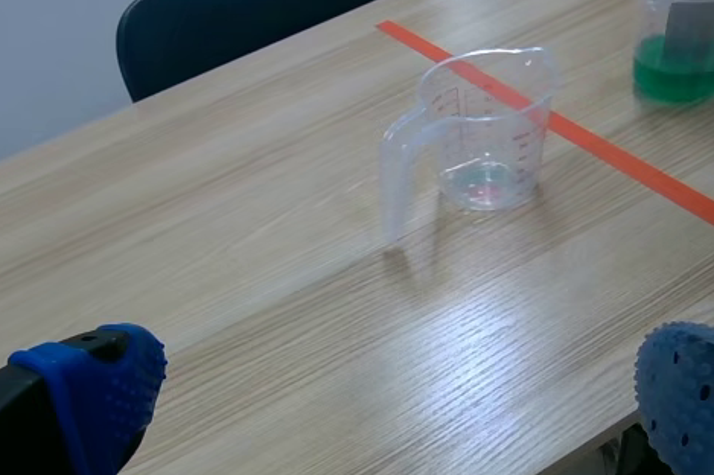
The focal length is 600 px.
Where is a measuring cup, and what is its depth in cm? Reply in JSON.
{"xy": [486, 140], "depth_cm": 39.0}
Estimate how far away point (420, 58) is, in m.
0.61
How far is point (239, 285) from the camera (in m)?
0.44
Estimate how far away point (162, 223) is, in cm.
50.8
